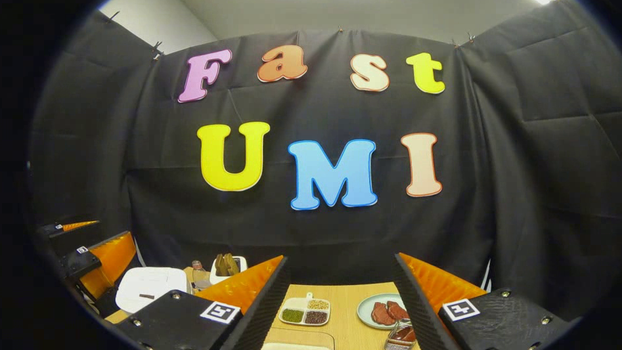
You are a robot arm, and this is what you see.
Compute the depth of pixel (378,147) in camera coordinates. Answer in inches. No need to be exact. 34 inches
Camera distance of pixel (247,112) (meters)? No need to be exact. 0.87 meters
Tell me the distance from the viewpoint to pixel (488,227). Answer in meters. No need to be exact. 0.67 meters
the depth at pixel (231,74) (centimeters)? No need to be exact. 89 centimeters
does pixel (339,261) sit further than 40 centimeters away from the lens yes
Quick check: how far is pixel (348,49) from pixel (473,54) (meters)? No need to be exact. 0.78 meters
